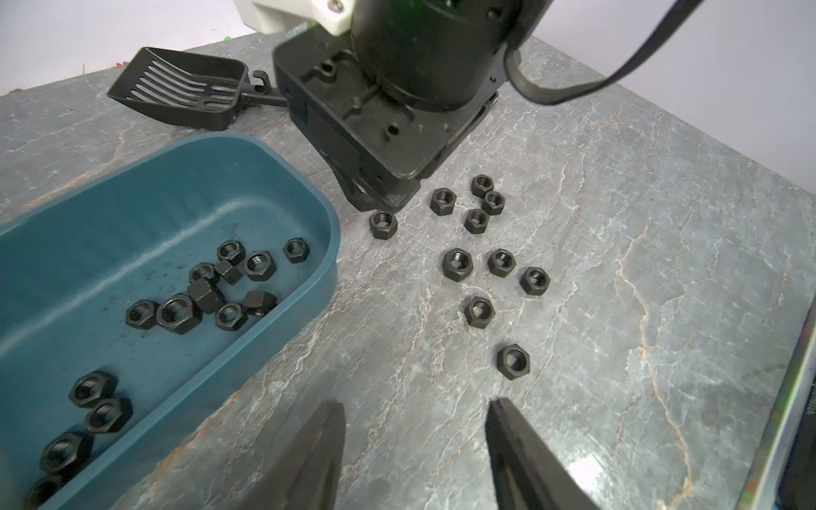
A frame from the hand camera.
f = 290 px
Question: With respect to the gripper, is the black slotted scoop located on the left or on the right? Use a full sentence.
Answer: In this image, the black slotted scoop sits on the gripper's left.

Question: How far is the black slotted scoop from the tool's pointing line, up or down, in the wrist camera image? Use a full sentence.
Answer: The TCP, moving up or down in the tool frame to center on the black slotted scoop, needs to go 0.096 m up.

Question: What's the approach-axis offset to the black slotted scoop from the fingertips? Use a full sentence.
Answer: In the gripper's forward direction, the gap from the tips to the black slotted scoop measures 0.322 m.

